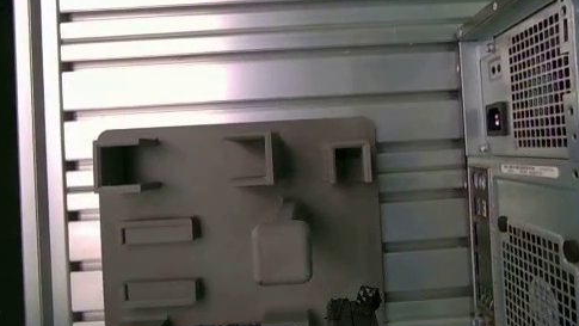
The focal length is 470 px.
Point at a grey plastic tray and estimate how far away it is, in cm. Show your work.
Position in the image: (239, 200)
Opposite edges: (103, 265), (381, 248)
Size in the image = sqrt((381 - 103)**2 + (265 - 248)**2) = 279 px
True size ~ 21.8 cm
Distance = focal length * true size / size in the image = 470 * 21.8 / 279 = 36.7 cm
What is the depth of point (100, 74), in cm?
37.8
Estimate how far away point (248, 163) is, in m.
0.370
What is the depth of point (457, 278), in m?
0.378
